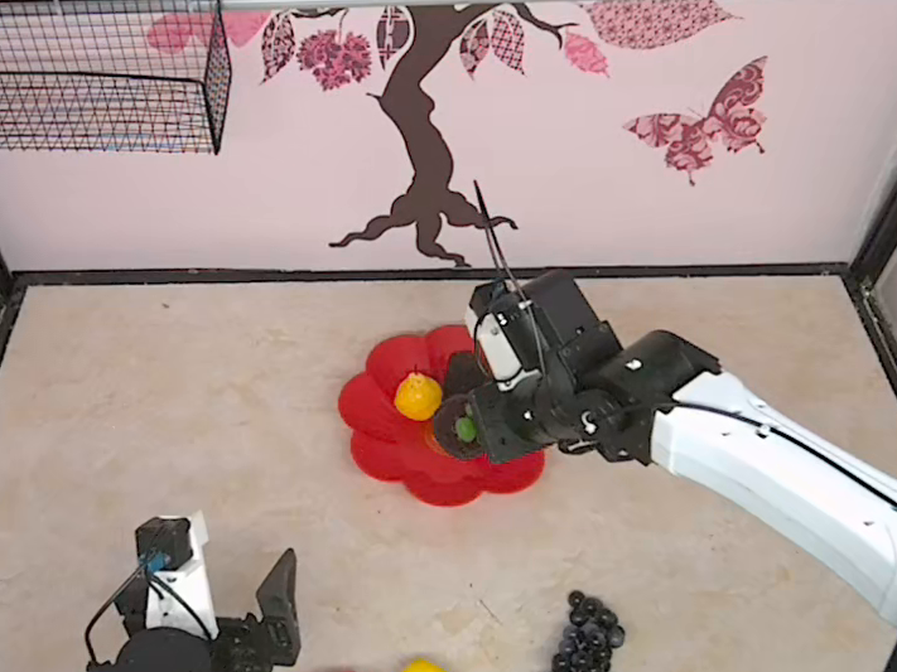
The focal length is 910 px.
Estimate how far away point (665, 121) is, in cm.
113.3
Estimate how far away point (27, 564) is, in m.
0.97
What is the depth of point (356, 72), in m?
1.06
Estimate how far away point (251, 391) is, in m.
1.11
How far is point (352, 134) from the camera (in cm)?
111.8
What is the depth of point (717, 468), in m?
0.56
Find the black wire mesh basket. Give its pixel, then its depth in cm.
(10, 48), 95.2 cm
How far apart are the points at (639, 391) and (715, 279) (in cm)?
71.3
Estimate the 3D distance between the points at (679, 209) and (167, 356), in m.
0.70
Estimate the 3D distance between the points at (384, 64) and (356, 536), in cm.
53.6
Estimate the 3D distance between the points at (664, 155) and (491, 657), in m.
0.66
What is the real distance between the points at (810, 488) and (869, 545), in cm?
4.4
